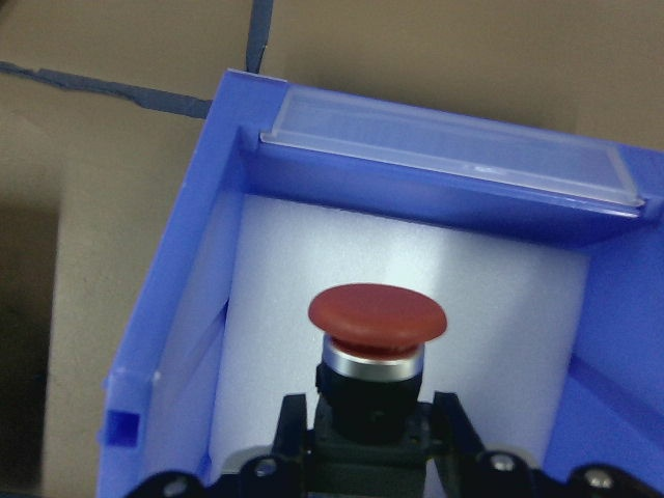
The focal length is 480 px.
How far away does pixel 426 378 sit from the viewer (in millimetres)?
247

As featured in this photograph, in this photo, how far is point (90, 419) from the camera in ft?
0.90

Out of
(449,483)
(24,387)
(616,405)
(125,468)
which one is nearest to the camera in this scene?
(449,483)

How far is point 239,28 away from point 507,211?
161 millimetres

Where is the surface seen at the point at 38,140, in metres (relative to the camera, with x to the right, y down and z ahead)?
(-0.154, -0.057, 0.251)

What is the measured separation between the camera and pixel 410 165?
19.0 centimetres

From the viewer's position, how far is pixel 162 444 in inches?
5.89

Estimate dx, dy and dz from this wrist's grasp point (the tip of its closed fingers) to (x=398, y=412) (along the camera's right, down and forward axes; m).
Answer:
(0.006, -0.012, -0.026)

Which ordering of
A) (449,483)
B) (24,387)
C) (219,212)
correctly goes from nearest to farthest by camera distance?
(449,483) → (219,212) → (24,387)

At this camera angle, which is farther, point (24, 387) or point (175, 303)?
point (24, 387)

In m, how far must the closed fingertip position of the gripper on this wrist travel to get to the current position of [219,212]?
0.09

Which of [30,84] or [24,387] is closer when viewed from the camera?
[30,84]

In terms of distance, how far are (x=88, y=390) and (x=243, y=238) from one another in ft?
0.44

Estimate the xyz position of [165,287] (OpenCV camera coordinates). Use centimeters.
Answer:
(-4.9, 1.1, 14.1)

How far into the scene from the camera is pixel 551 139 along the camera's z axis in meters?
0.21

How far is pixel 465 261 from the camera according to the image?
23.9 centimetres

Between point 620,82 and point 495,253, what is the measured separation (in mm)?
120

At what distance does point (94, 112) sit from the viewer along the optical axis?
0.25 meters

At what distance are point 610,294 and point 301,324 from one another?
0.478 ft

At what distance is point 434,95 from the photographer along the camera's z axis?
256 mm

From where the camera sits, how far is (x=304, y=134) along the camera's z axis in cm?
18.8

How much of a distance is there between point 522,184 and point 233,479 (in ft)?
0.50

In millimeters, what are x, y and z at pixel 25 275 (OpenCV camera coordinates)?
(-168, 14, 261)

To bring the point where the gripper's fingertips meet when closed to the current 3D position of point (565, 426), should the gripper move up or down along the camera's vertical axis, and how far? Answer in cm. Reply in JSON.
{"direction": "down", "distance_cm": 3.2}

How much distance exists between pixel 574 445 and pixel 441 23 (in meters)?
0.22

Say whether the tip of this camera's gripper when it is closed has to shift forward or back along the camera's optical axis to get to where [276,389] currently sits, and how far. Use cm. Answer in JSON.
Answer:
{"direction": "forward", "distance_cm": 8.3}
